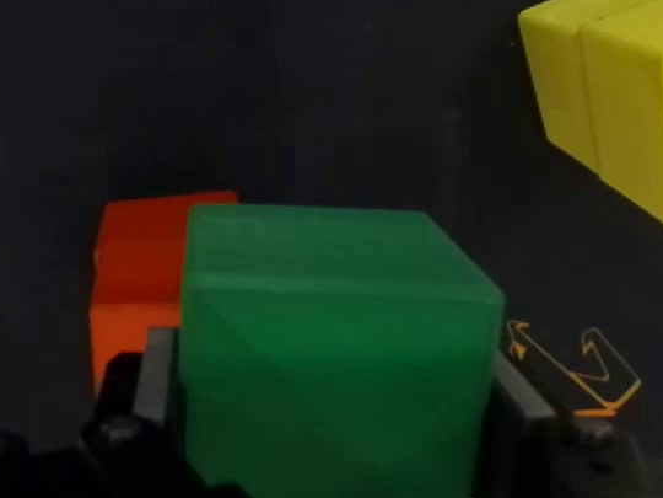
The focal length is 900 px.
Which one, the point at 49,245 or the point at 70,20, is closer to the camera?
the point at 70,20

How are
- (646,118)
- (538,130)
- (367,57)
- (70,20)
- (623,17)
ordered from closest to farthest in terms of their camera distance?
(646,118)
(623,17)
(70,20)
(367,57)
(538,130)

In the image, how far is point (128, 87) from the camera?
0.321m

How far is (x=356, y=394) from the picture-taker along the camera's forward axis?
15.3cm

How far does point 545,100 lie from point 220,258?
0.207 metres

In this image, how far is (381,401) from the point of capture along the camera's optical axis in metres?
0.153

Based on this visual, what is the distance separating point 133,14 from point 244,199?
81 millimetres

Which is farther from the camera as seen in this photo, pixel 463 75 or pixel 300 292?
pixel 463 75

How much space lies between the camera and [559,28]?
295 millimetres

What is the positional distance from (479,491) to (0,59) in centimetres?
23.3

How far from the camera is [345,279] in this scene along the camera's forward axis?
151mm

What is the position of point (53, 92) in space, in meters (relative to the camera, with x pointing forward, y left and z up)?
(0.317, 0.101, 0.057)

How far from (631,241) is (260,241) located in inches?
9.69

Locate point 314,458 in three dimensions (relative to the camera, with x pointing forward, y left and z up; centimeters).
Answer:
(15.6, 0.3, -3.6)

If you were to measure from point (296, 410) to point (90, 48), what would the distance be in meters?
0.204

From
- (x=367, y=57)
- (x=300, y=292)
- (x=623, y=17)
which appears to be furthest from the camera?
(x=367, y=57)

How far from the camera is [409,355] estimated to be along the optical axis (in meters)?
0.152

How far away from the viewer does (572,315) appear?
1.277ft

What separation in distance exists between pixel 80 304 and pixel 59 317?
0.035ft

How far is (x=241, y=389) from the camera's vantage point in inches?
5.97

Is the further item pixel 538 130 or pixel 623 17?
pixel 538 130

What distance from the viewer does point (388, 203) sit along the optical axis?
35.6 cm

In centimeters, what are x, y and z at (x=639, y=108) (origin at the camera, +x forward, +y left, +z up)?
(25.6, -7.8, 3.6)
